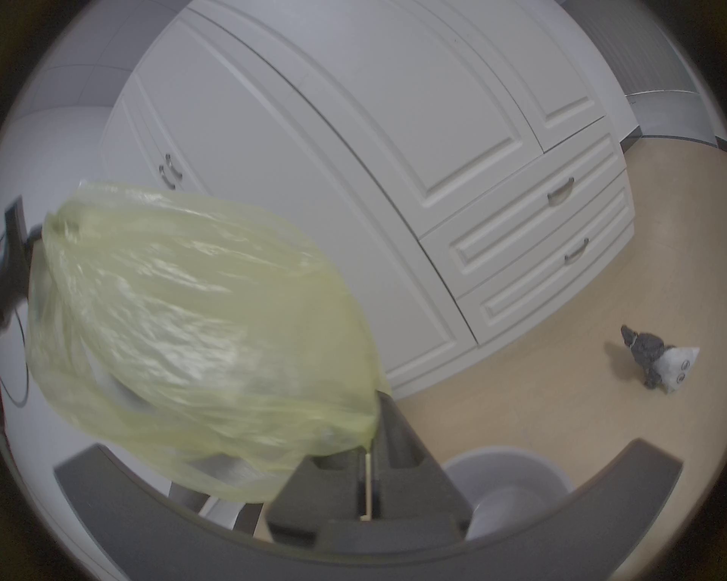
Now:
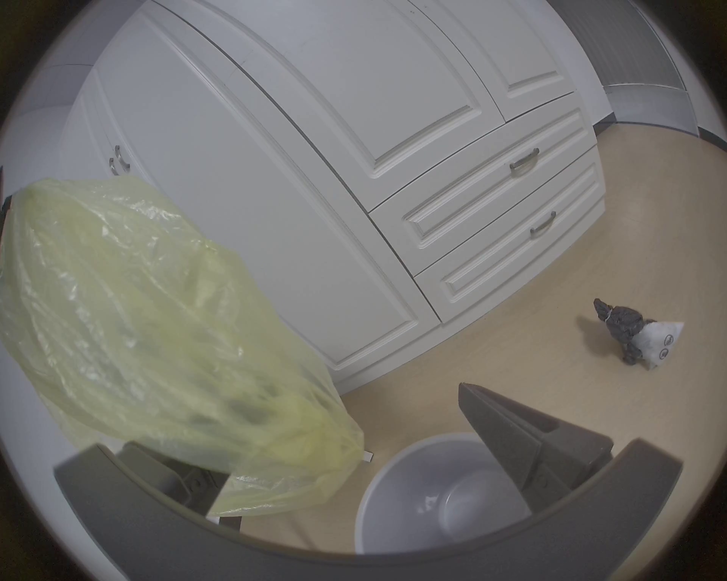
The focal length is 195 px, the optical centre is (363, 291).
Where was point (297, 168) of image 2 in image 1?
[354, 194]
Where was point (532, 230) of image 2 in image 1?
[566, 257]
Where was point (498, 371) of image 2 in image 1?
[530, 392]
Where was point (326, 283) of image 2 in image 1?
[374, 303]
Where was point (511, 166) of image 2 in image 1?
[549, 195]
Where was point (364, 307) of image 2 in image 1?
[407, 326]
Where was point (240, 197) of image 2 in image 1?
[297, 218]
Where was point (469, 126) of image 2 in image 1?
[511, 158]
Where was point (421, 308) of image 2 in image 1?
[460, 329]
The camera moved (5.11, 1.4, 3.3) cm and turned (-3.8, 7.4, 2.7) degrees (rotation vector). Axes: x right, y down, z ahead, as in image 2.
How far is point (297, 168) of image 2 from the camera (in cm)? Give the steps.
Match in image 1: (354, 194)
Lens distortion: too large to triangulate
Depth by eye ≈ 33.2 cm
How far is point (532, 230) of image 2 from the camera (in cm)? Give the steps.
Match in image 1: (566, 257)
Lens distortion: too large to triangulate
Depth by eye ≈ 41.0 cm
